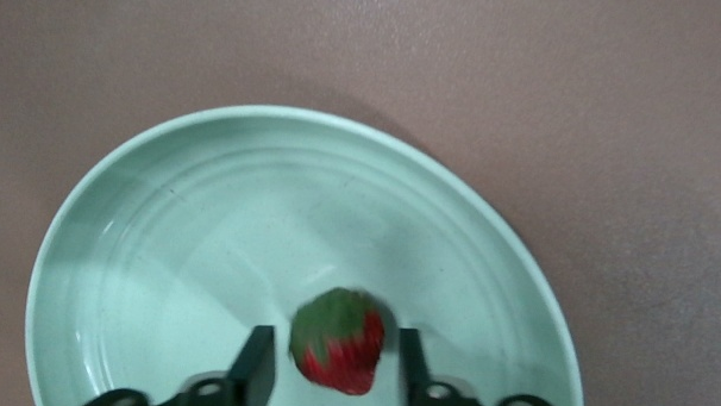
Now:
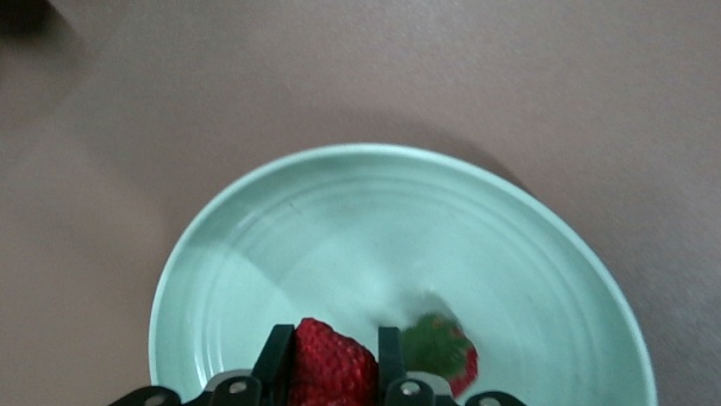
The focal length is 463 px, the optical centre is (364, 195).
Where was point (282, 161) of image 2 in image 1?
[143, 136]
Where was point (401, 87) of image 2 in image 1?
[279, 46]
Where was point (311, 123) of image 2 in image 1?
[188, 96]
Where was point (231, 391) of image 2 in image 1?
on the gripper
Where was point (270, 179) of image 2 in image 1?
[137, 159]
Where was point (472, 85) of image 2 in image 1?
[355, 35]
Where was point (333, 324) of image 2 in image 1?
[238, 319]
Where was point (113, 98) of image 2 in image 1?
out of view
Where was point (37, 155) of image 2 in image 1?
out of view
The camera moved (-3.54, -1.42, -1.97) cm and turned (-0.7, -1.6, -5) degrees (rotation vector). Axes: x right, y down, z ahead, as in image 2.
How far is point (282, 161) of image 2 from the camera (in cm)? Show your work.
In image 1: (143, 136)
Lens distortion: small
Without the rotation = (143, 136) rotated by (0.7, 1.6, 5) degrees = (164, 113)
Disparity in x = 164 - 282 = -118 px
Pixels from centre = 164 - 364 = -200 px
Depth = (focal length · move right - pixels from centre · move ahead) / disparity = (463 · (-3.54) - (-200) · (-1.97)) / (-118) = (-1639.02 - 394) / (-118) = -2033.02 / (-118) = 17.2 cm
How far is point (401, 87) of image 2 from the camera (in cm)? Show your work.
In image 1: (279, 46)
Lens distortion: small
Without the rotation = (279, 46) rotated by (0.7, 1.6, 5) degrees = (305, 34)
Disparity in x = 305 - 401 = -96 px
Pixels from centre = 305 - 364 = -59 px
Depth = (focal length · move right - pixels from centre · move ahead) / disparity = (463 · (-3.54) - (-59) · (-1.97)) / (-96) = (-1639.02 - 116.23) / (-96) = -1755.25 / (-96) = 18.3 cm
